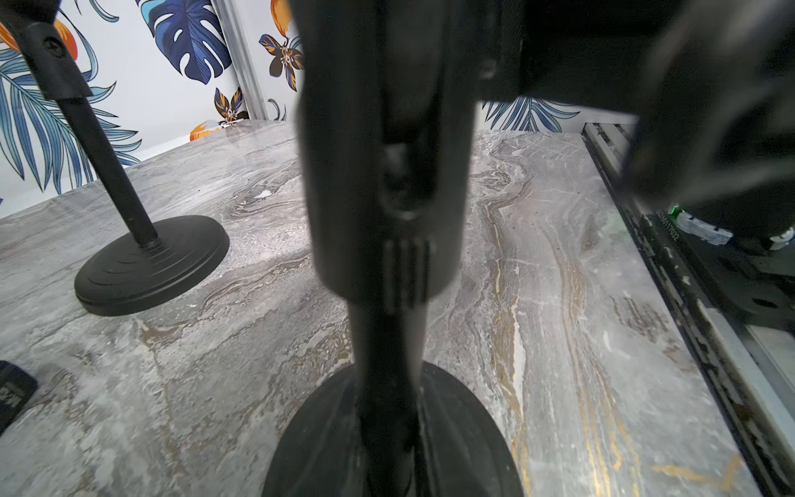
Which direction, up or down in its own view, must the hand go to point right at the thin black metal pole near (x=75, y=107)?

Up

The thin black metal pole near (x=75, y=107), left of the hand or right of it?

Left

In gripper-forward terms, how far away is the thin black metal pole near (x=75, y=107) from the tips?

0.146 m

